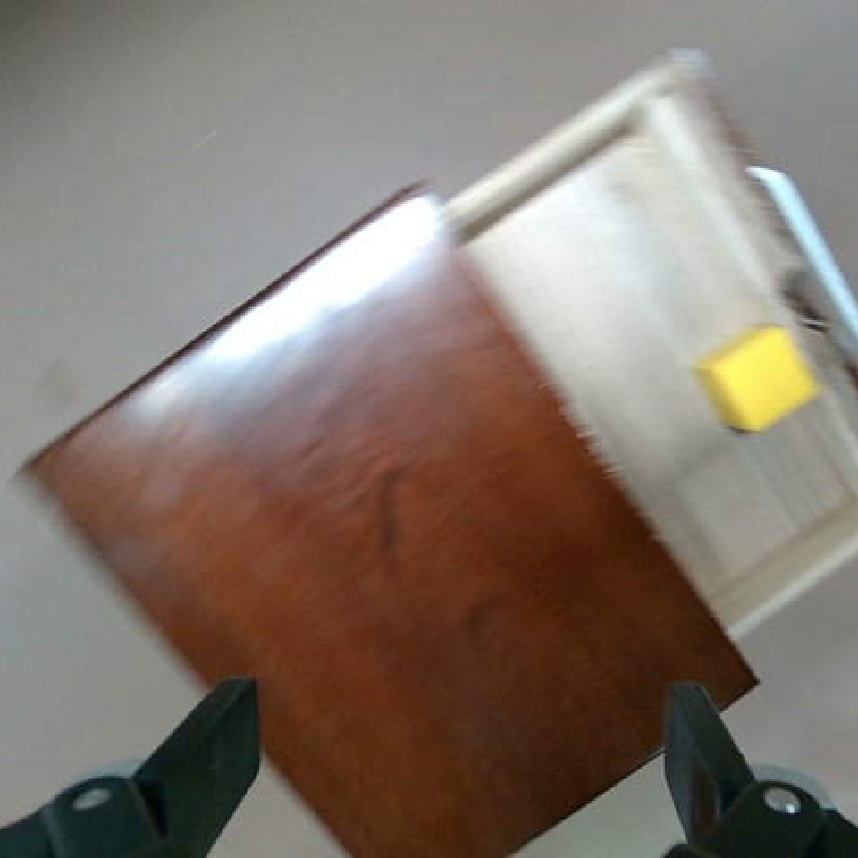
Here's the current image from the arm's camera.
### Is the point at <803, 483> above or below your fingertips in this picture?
above

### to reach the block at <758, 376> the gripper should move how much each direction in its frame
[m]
right: 0.169, then up: 0.076, then forward: 0.283

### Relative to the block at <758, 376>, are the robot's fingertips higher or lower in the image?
lower

